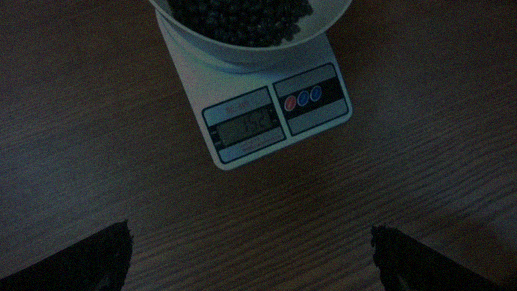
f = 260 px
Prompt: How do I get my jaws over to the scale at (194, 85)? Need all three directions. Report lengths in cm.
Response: 6.0 centimeters left, 1.6 centimeters up and 17.2 centimeters forward in the hand's frame.

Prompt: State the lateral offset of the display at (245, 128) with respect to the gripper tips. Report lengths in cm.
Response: 1.3 centimeters left.

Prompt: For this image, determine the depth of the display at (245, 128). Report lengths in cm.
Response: About 25.0 centimeters.

